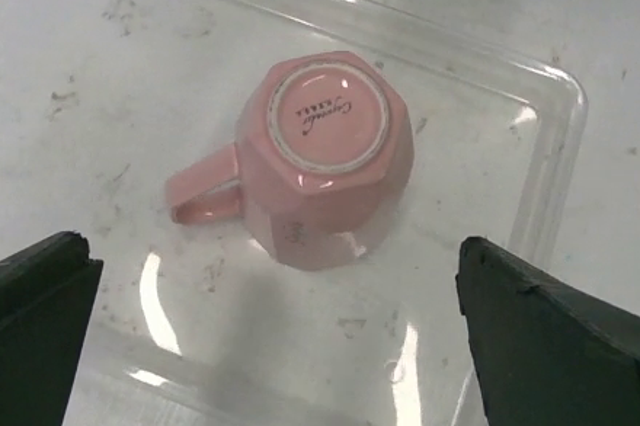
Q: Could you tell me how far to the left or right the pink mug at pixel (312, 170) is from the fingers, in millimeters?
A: 11 millimeters to the right.
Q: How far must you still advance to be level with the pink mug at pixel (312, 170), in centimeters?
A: 7.2 centimeters.
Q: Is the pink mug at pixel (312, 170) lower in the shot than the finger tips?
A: No.
